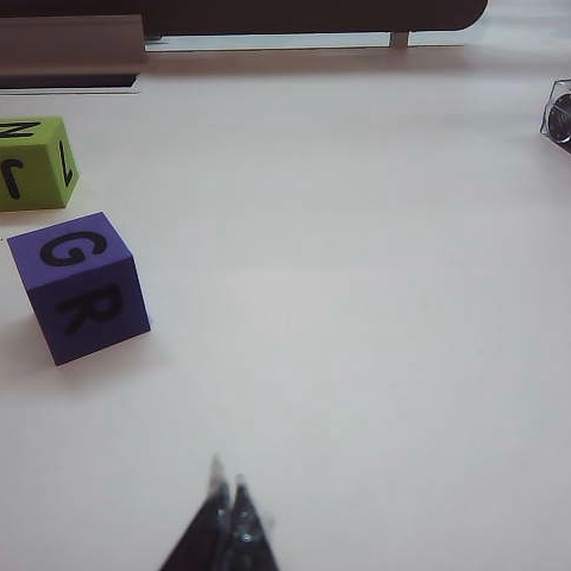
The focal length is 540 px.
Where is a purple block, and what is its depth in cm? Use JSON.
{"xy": [79, 287], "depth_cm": 25.5}
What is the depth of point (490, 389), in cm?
25.6
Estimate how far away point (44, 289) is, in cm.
24.6
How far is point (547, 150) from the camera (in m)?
0.456
